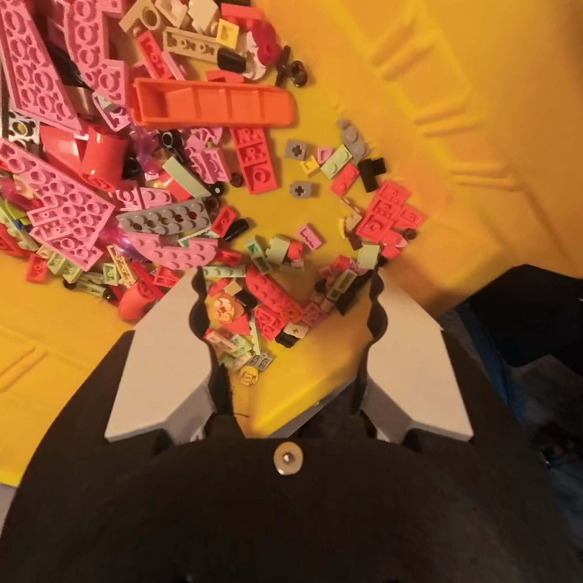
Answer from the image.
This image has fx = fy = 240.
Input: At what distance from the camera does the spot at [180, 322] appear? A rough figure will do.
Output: 9 cm
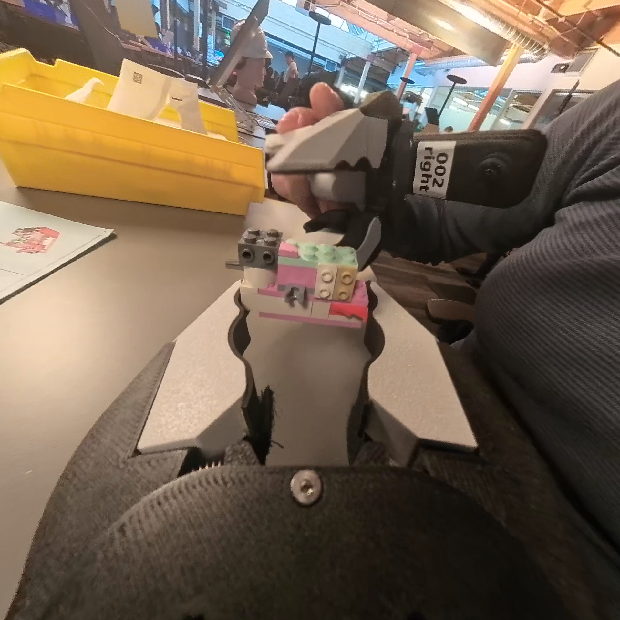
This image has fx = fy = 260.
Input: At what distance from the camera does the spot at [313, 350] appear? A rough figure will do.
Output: 23 cm
